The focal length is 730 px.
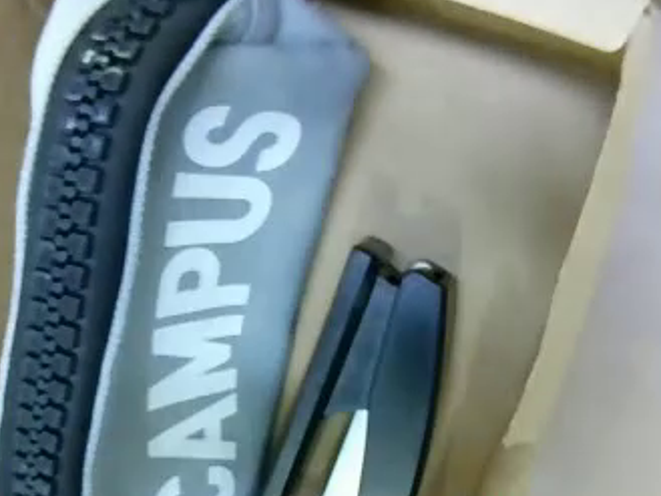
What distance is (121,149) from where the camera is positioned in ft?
0.54

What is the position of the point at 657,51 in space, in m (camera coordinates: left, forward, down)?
(-0.111, 0.226, -0.068)

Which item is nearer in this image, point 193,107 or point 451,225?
point 193,107

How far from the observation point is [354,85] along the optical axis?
8.67 inches

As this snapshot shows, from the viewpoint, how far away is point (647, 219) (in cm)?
23.2

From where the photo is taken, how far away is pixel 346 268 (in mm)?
245

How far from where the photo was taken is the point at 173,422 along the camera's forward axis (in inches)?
9.17

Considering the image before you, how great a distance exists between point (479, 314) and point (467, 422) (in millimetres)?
39

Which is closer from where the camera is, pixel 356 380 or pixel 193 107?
pixel 193 107

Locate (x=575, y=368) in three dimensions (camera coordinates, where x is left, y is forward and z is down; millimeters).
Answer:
(-86, 243, 39)

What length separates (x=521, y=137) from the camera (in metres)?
0.24

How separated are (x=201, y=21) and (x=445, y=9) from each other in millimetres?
69

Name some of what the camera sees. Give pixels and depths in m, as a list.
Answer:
- pencil case (191, 312): 0.227 m

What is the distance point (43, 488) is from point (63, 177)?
89 mm

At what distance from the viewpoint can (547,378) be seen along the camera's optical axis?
0.17 meters

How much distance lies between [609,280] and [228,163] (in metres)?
0.13

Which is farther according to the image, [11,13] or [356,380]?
[356,380]

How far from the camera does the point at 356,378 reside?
253 millimetres
